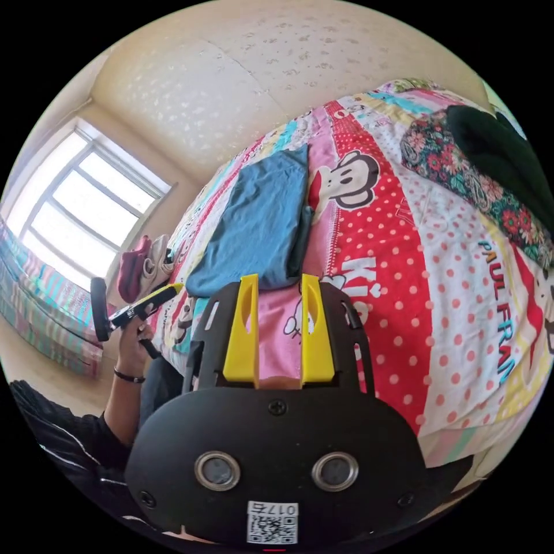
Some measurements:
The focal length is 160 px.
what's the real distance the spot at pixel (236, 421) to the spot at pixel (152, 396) 22.6 inches
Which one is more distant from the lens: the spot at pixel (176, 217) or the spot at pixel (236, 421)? the spot at pixel (176, 217)
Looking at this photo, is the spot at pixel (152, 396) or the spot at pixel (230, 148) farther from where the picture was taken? the spot at pixel (230, 148)
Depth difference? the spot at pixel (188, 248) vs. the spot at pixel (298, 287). 16.0 inches
